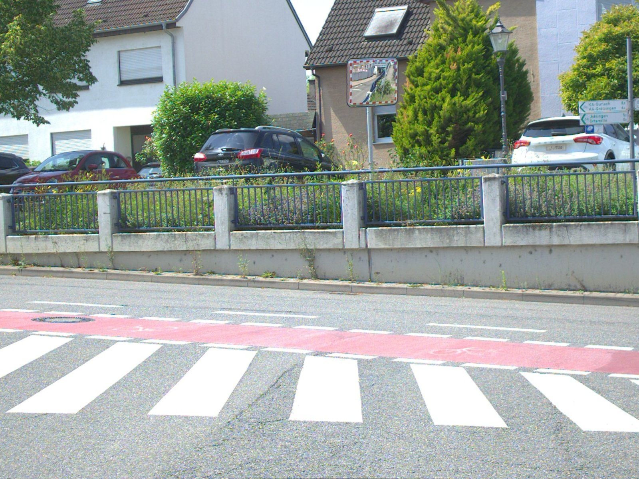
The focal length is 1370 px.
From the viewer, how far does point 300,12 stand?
191 ft

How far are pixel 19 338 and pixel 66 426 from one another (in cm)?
552

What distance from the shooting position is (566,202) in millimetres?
22624

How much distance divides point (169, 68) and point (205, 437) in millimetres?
44308

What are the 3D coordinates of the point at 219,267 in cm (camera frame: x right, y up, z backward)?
(-183, -51, -2516)

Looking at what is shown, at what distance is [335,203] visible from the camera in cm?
2444

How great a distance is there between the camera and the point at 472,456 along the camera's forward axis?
27.1 ft

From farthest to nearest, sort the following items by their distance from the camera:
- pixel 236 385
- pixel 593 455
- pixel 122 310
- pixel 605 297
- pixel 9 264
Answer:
pixel 9 264
pixel 605 297
pixel 122 310
pixel 236 385
pixel 593 455

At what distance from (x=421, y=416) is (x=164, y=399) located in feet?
6.39

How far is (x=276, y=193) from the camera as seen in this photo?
25.4 meters

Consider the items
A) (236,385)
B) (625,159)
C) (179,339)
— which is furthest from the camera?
(625,159)

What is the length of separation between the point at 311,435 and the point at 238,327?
739 cm

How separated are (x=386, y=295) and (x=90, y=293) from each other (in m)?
4.95

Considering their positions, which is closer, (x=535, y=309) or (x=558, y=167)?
(x=535, y=309)

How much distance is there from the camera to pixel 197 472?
7.70 m

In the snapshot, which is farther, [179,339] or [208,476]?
[179,339]

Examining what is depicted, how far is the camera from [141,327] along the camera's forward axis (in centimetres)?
1603

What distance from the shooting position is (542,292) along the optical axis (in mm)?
22234

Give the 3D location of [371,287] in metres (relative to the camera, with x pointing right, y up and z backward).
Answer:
(0.88, -0.82, -23.36)

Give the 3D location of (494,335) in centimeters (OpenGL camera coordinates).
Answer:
(208, -113, -1624)

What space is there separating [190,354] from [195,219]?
40.7 feet

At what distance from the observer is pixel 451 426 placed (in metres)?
9.48

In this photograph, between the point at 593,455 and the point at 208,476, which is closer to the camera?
the point at 208,476
